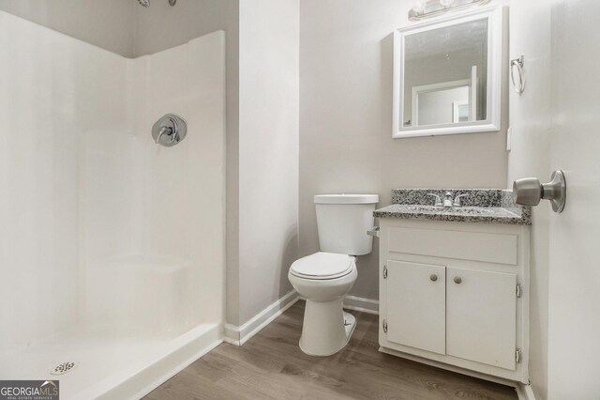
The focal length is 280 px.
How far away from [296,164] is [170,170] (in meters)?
0.92

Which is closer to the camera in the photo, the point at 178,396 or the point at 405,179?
the point at 178,396

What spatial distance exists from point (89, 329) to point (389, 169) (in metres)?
2.19

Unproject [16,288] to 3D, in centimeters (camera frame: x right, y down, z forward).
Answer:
(-151, 47, 152)

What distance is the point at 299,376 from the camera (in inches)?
54.0

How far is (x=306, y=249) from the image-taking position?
2.27 m

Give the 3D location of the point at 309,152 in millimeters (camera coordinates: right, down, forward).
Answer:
(78, -376, 2252)

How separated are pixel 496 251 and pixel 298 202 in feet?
4.51

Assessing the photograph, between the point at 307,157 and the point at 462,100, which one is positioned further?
the point at 307,157

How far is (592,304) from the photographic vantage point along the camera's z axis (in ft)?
1.30

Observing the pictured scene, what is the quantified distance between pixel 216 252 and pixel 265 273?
0.38 meters

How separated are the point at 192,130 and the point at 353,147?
3.65ft

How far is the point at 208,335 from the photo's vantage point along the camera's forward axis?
1596 millimetres

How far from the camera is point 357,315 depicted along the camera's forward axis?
202 centimetres

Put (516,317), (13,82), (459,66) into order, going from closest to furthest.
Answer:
(516,317)
(13,82)
(459,66)

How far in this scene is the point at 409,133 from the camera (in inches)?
74.5

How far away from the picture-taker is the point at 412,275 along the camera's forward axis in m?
1.41

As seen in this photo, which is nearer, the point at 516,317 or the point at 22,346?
the point at 516,317

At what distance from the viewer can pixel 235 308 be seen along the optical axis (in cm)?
167

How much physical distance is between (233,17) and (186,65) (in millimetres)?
432

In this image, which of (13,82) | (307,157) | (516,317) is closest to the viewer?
(516,317)

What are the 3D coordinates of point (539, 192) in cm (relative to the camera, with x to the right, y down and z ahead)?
(43, -1, 51)

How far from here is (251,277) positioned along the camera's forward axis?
1762 millimetres
